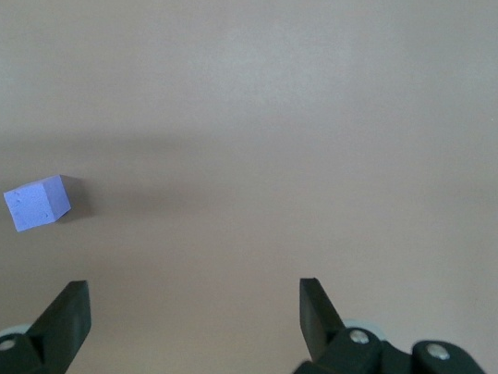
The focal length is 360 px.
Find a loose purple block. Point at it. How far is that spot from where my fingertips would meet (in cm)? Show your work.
Where the fingertips would meet: pixel (195, 283), depth: about 16.4 cm
Loose purple block: pixel (38, 205), depth: about 51.4 cm
Ahead = object depth - fingertip depth = 51.4 - 16.4 = 35.0 cm
Right of the fingertips: about -25.1 cm
Down from the fingertips: about 1.5 cm
Distance = sqrt(ahead^2 + right^2 + down^2) = sqrt(35.0^2 + (-25.1)^2 + 1.5^2) = 43.1 cm
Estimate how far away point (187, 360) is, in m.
0.632
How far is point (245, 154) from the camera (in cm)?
58.1
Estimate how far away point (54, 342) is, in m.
0.119
